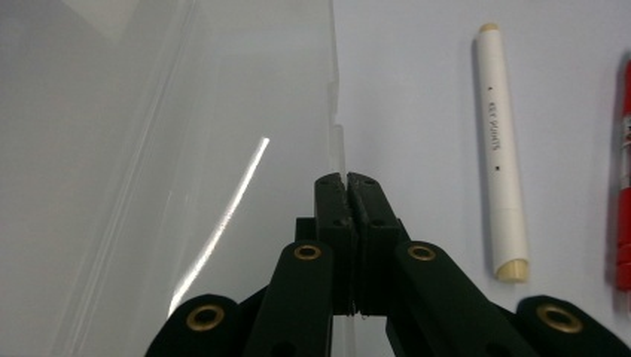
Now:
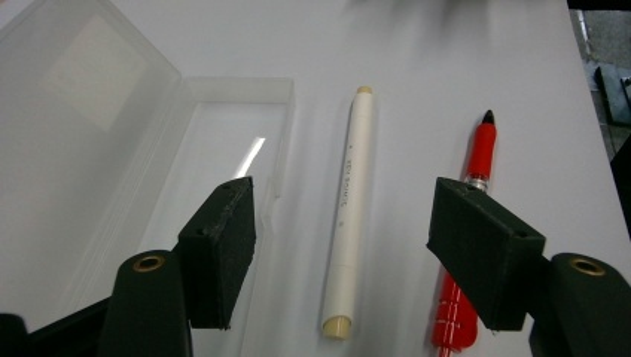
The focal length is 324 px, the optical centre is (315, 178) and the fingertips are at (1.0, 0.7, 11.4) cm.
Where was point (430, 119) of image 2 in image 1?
[568, 57]
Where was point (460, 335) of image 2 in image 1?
out of view
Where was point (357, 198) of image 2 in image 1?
[510, 141]
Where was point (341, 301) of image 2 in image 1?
[515, 244]
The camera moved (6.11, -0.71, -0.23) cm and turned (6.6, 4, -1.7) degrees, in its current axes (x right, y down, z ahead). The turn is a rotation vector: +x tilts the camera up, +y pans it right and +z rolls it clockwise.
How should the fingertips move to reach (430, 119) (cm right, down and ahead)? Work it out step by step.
Same point in image 1: (568, 57)
Lens distortion: small
Corrected for the turn = (568, 57) rotated by (-6.6, -4, 1.7) degrees = (529, 109)
Shift in x = 529 − 430 = 99 px
Pixels from centre = 529 − 315 = 214 px
Depth = (focal length × move right − pixels from centre × move ahead) ÷ shift = (324 × 6.11 − 214 × (-0.23)) ÷ 99 = (1979.64 − (-49.22)) ÷ 99 = 2028.86 ÷ 99 = 20.5 cm
Right of the camera = (x − centre x) × depth ÷ focal length = (430 − 315) × 20.5 ÷ 324 = 7.3 cm
Down from the camera = (y − centre y) × depth ÷ focal length = (119 − 178) × 20.5 ÷ 324 = -3.7 cm
Offset = (right, down, depth) − fingertips = (7.3, -3.7, 20.5) − (1.0, 0.7, 11.4) = (6.3, -4.4, 9.1) cm
Would closing now pinch that exact spot? no
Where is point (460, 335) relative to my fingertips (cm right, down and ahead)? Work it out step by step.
Same point in image 1: out of view, so can't triangulate
Depth by eye ≈ 12.8 cm
Right of the camera = (x − centre x) × depth ÷ focal length = (460 − 315) × 12.8 ÷ 324 = 5.7 cm
Down from the camera = (y − centre y) × depth ÷ focal length = (335 − 178) × 12.8 ÷ 324 = 6.2 cm
Offset = (right, down, depth) − fingertips = (5.7, 6.2, 12.8) − (1.0, 0.7, 11.4) = (4.7, 5.5, 1.4) cm
Would closing now pinch that exact spot? no
